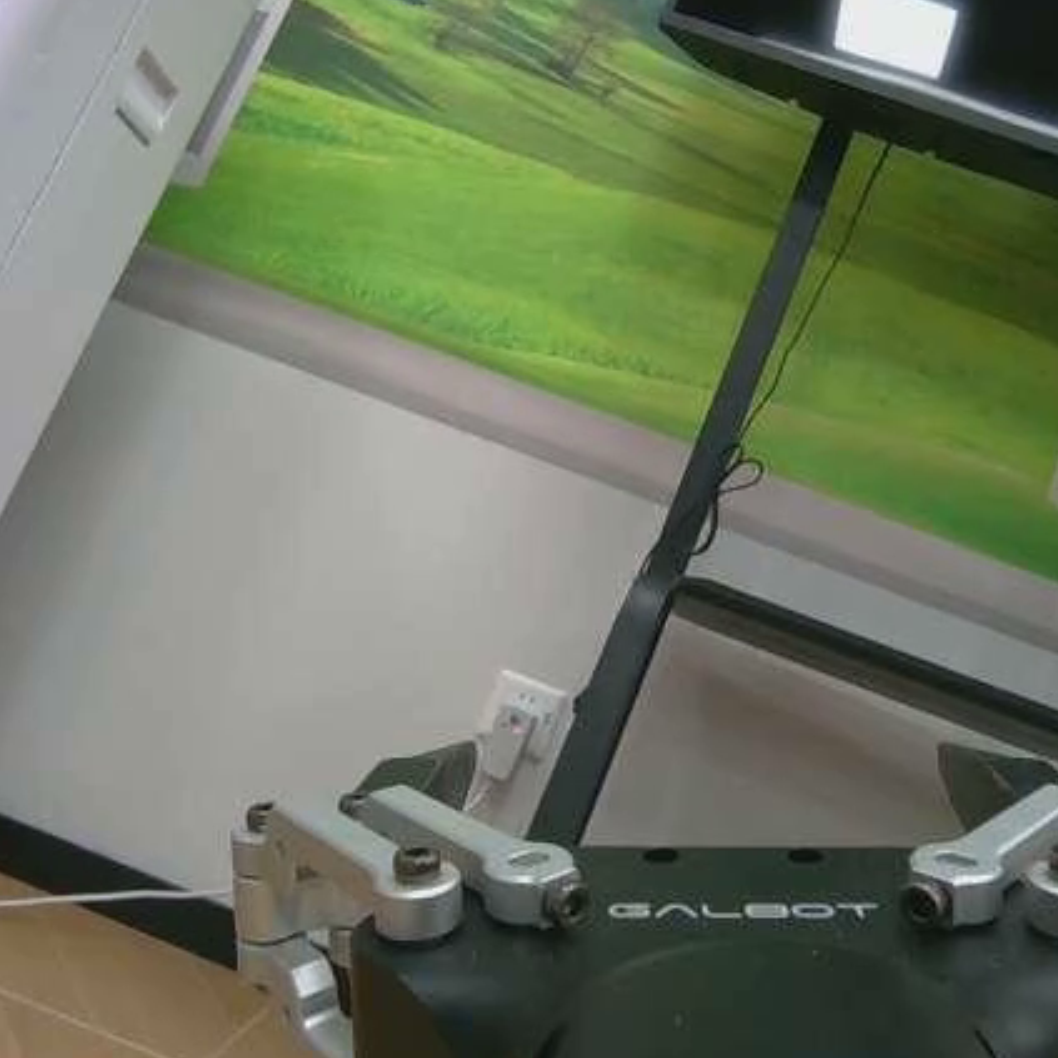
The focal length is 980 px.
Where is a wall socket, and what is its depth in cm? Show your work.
Location: (526, 711)
Edge pixels: (500, 778), (537, 680)
Size in pixels = sqrt((537 - 500)^2 + (778 - 680)^2) = 105 px
Physical size ≈ 12.2 cm
Distance from the camera = focal length * physical size / size in pixels = 980 * 12.2 / 105 = 113.9 cm
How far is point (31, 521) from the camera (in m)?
1.208
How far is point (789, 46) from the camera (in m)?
1.045
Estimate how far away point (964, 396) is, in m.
1.240
